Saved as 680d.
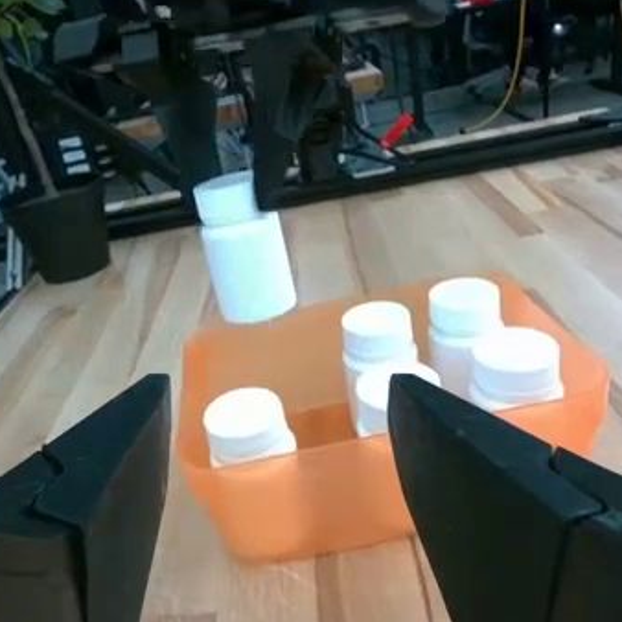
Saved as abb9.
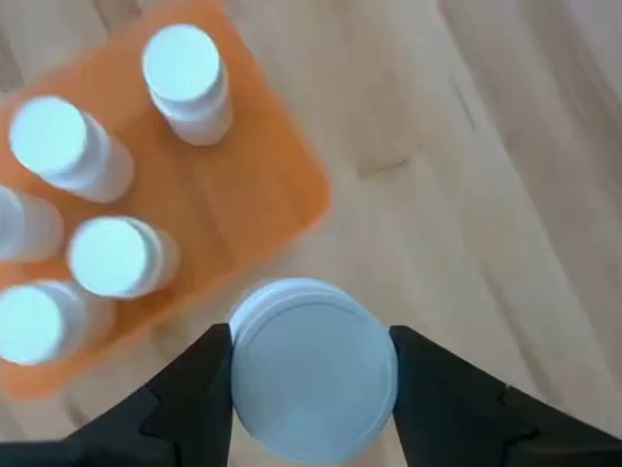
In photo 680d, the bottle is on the right.
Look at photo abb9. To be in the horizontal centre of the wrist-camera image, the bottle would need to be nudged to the right.
